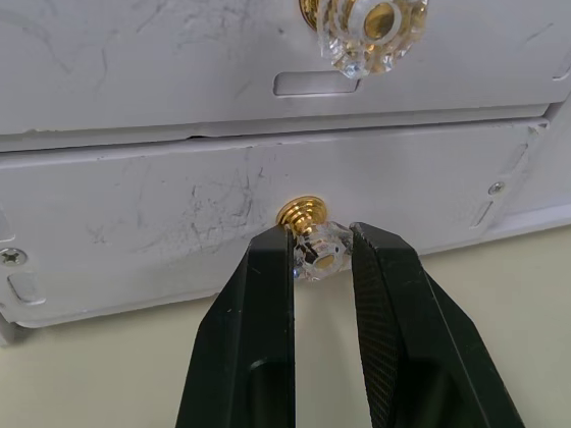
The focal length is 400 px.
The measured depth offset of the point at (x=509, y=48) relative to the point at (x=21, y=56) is 0.030m.
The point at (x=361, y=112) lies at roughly 0.088m from the camera.
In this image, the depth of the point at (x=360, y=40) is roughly 0.067m.
